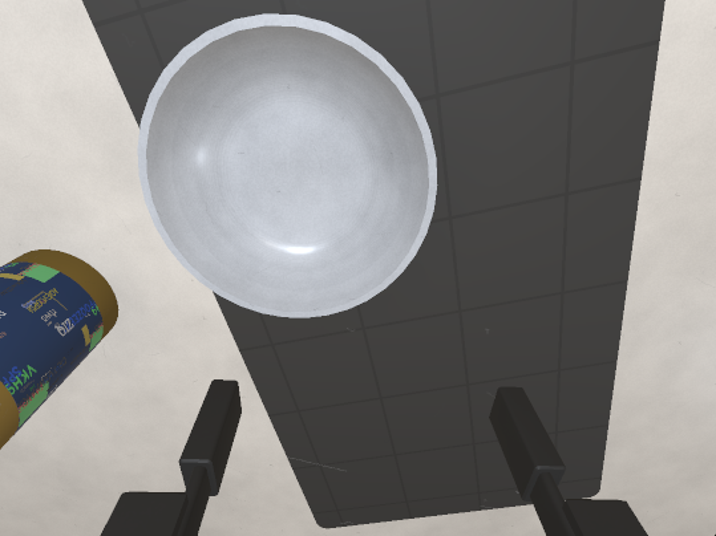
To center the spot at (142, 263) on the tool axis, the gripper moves 105 mm left and 1 mm up.
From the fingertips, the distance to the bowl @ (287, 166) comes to 104 mm.
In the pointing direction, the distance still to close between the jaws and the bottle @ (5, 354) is 29 mm.
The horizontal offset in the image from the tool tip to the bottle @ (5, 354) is 129 mm left.
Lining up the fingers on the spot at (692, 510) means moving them 241 mm right and 190 mm down.
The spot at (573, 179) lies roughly 134 mm from the fingertips.
